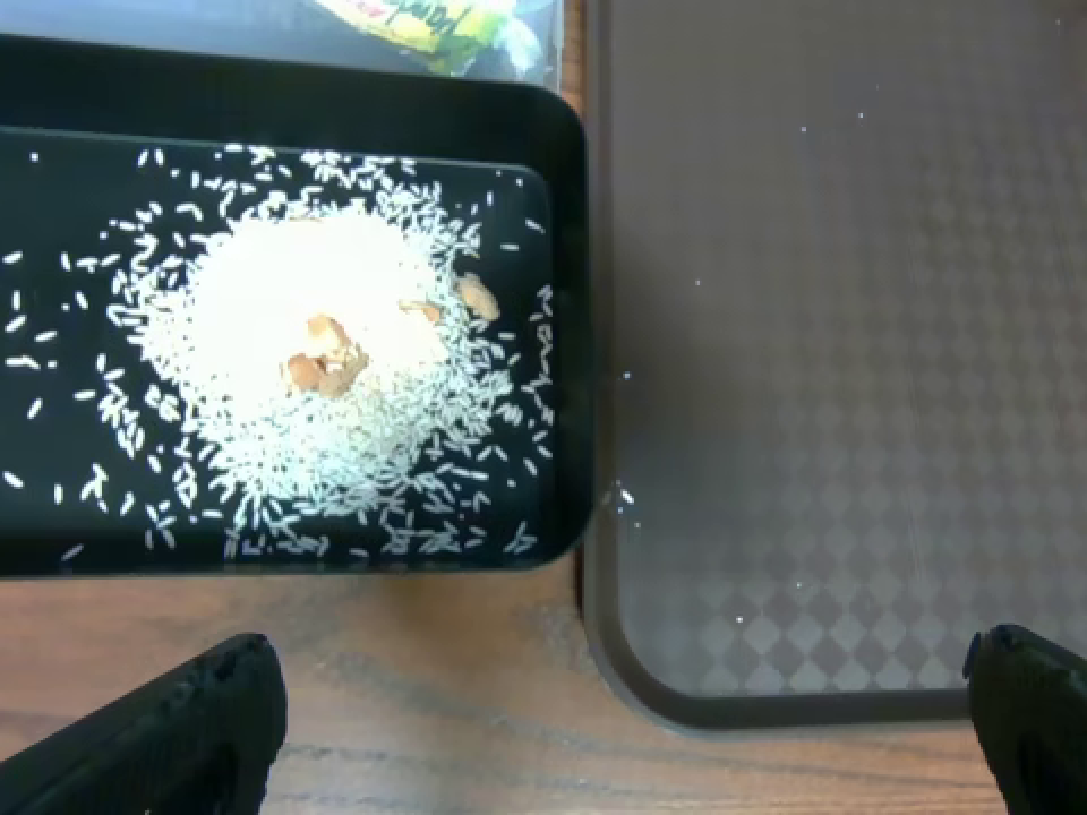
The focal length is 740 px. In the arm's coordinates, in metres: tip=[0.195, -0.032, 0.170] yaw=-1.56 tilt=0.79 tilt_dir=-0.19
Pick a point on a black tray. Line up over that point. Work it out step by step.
Black tray: pixel (10, 134)
Going straight down, the gripper lands at: (518, 654)
Gap right in the image: about -0.208 m
Gap up in the image: about 0.191 m
Image right, in the arm's axes = (cos(yaw), sin(yaw)) = (cos(-1.56), sin(-1.56)) = (0.011, -1.000)
Image up, in the arm's axes = (-sin(yaw), cos(yaw)) = (1.000, 0.011)
Move = gap right * image right + gap up * image up = -0.208 * (0.011, -1.000) + 0.191 * (1.000, 0.011) = (0.189, 0.210) m
New position = tip + move = (0.195, -0.032) + (0.189, 0.210) = (0.384, 0.178) m
Length of the move = sqrt(0.189^2 + 0.210^2) = 0.283 m
Lined up to begin with (within 0.02 m)? 0.283 >= 0.02, so no
